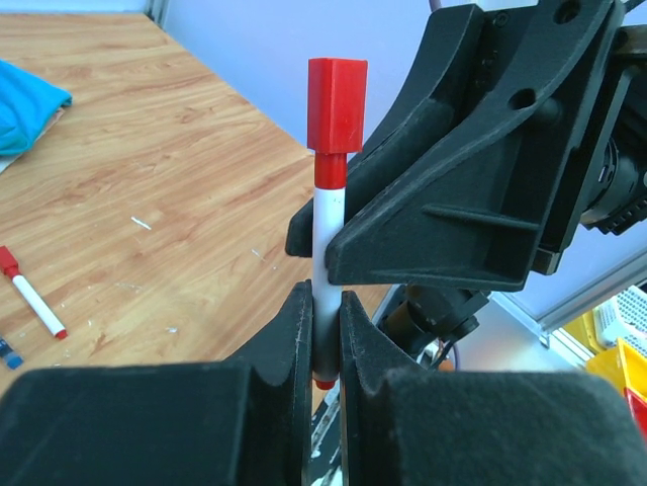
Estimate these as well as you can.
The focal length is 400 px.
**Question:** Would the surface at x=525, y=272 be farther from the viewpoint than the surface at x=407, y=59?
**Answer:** No.

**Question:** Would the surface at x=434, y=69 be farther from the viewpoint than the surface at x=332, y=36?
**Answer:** No.

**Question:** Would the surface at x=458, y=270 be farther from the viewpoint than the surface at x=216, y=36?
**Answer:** No.

